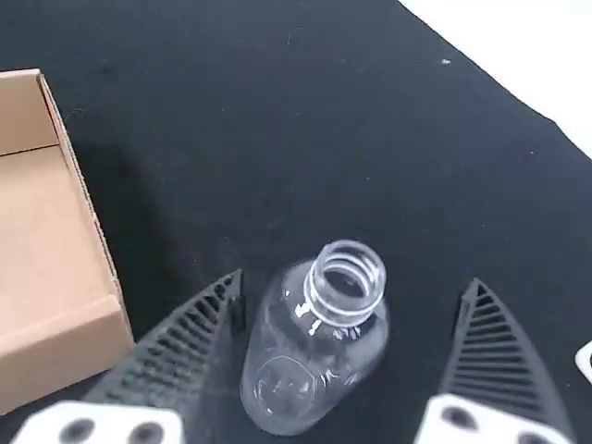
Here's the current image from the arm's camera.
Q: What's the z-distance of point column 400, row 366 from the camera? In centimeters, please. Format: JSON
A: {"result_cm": 21.8}
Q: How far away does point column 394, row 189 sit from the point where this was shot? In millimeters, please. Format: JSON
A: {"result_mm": 282}
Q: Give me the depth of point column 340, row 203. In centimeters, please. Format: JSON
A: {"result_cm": 26.7}
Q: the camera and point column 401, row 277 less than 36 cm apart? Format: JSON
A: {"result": true}
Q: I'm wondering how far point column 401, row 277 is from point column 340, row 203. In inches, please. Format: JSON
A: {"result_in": 2.3}
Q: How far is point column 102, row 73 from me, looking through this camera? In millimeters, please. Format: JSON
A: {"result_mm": 290}
